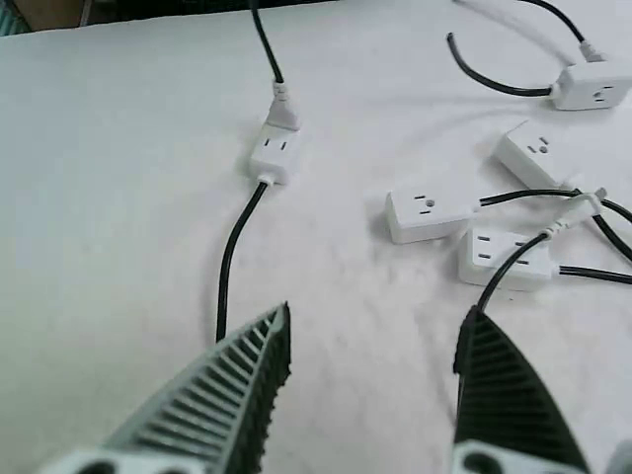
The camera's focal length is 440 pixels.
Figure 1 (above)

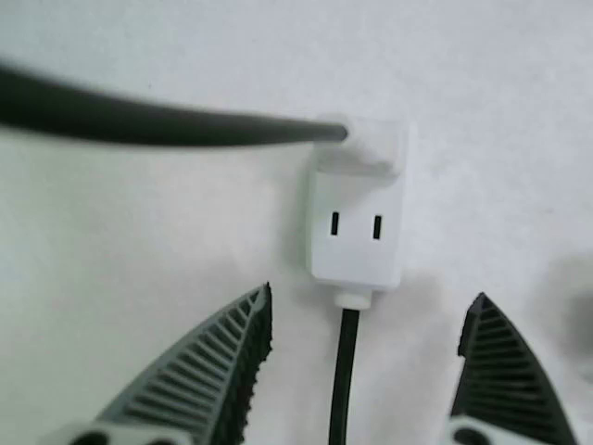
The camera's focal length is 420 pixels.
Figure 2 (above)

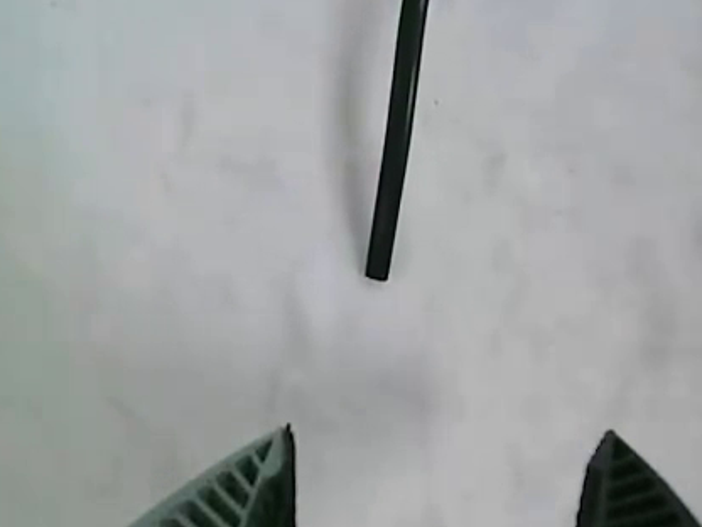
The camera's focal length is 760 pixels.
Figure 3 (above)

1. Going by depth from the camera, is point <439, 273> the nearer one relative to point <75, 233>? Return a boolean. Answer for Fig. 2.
True
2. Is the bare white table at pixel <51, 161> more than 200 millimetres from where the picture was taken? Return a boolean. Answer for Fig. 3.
False
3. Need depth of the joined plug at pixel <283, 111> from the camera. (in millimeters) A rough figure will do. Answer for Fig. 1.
Approx. 301 millimetres.
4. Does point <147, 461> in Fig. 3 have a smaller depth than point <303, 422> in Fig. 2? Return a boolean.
False
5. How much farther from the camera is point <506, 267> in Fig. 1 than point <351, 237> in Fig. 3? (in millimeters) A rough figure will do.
84 millimetres.
